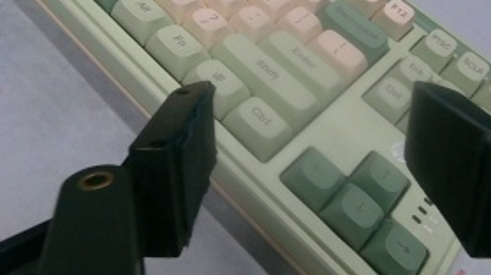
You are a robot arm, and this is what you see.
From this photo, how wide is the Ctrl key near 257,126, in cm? approximately 2.2 cm
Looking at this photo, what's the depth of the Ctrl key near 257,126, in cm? approximately 14.2 cm
